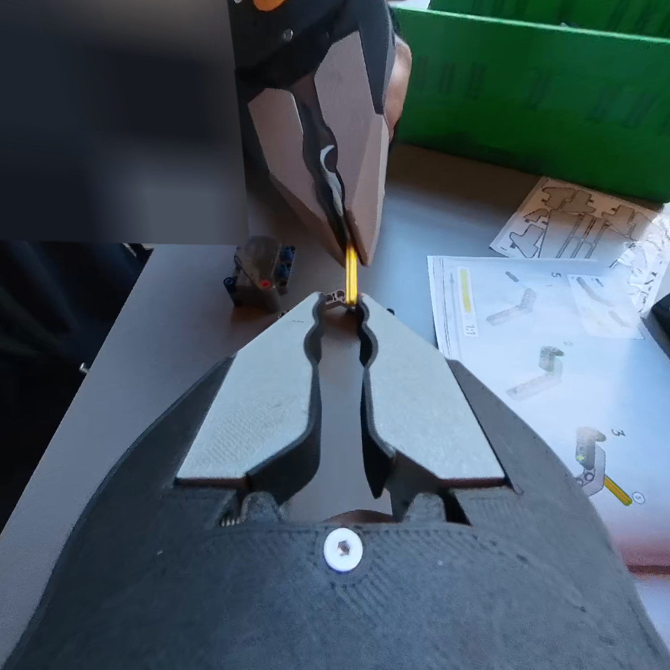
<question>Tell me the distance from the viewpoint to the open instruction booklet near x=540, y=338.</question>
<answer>approx. 7.9 in</answer>
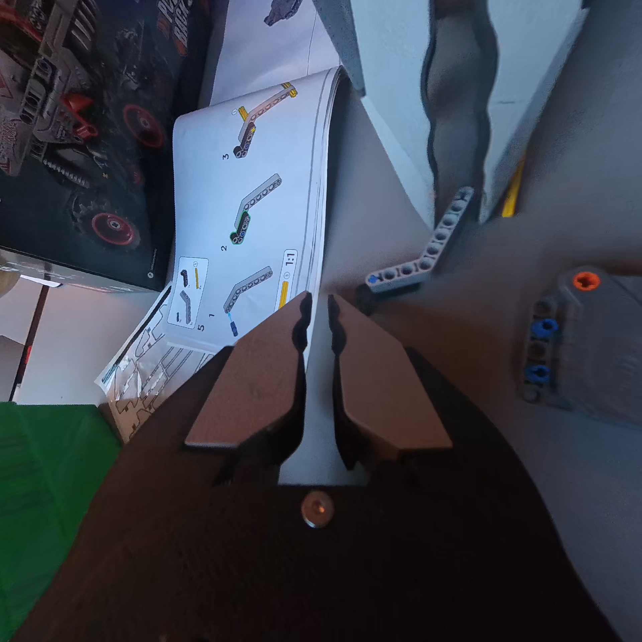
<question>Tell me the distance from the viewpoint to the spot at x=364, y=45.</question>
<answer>approx. 3.8 in</answer>
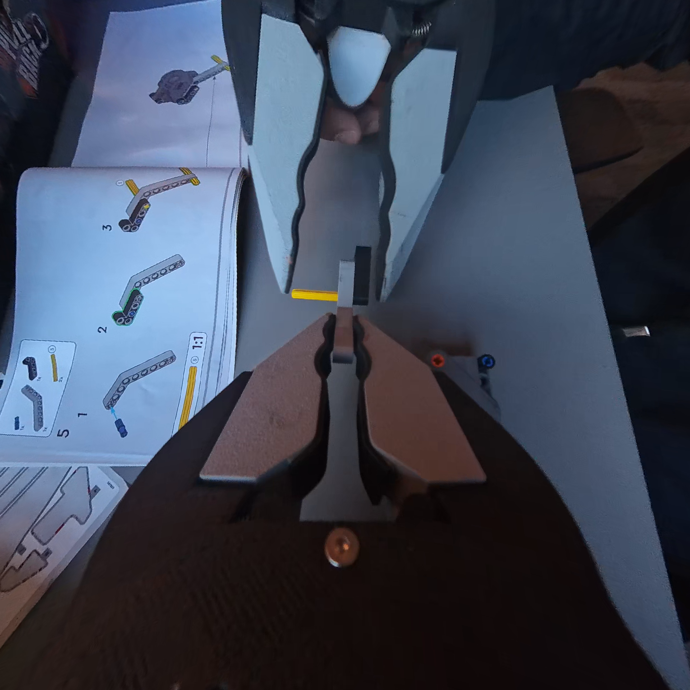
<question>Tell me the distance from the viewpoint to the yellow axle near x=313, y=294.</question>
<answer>approx. 5.8 in</answer>
